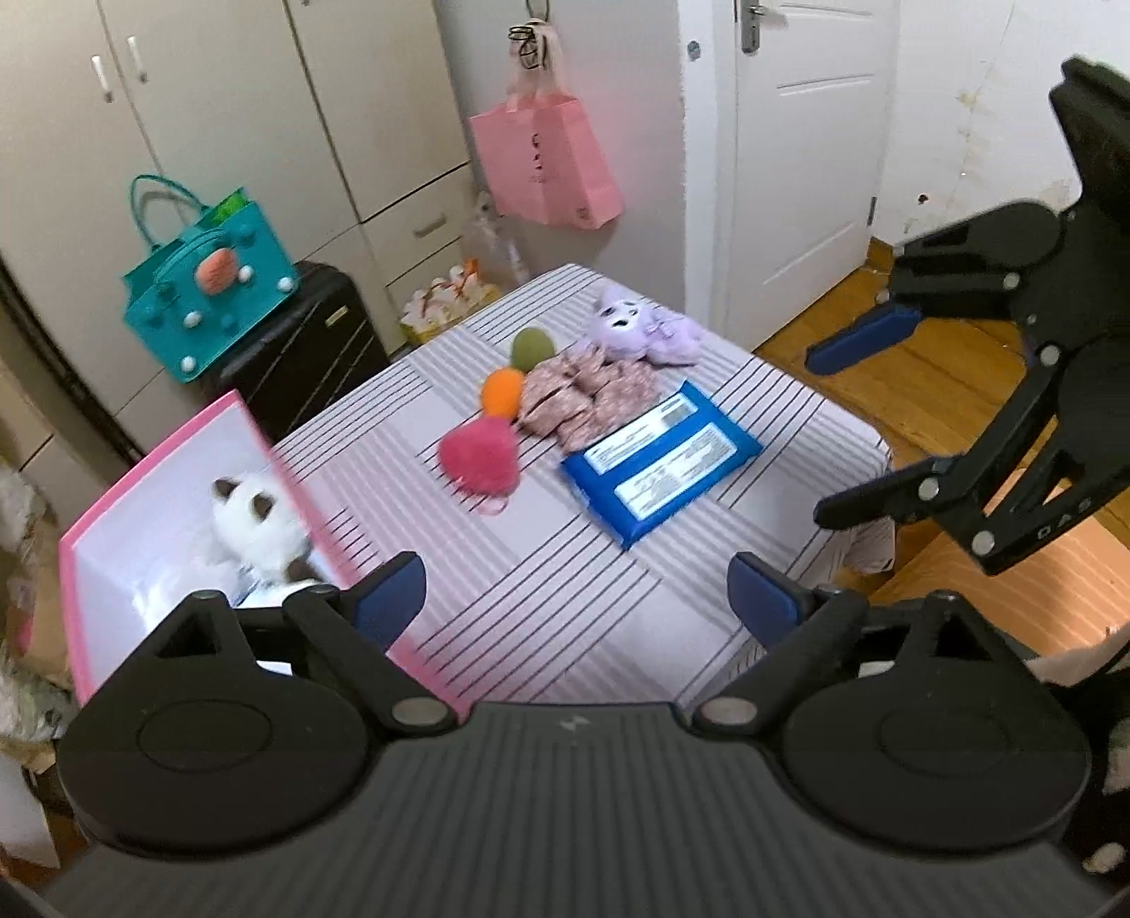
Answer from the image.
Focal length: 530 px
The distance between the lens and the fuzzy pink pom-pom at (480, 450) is 36.1 centimeters.
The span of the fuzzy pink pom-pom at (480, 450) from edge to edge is 5.7 centimeters.
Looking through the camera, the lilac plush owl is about 42.4 centimeters away.
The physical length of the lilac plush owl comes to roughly 9.5 centimeters.
